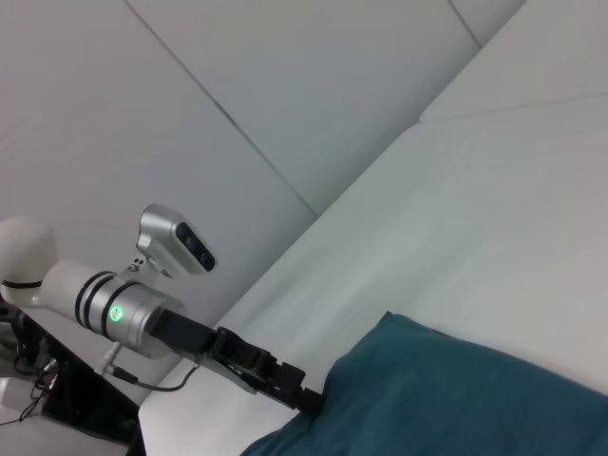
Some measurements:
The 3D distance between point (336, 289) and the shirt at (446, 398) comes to 288 mm.
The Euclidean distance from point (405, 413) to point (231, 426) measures 252 mm.
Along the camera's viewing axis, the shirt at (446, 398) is 396 mm out.
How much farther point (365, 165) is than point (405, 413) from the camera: 560 mm.
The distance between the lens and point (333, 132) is 943 mm.
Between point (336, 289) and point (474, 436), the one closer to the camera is point (474, 436).
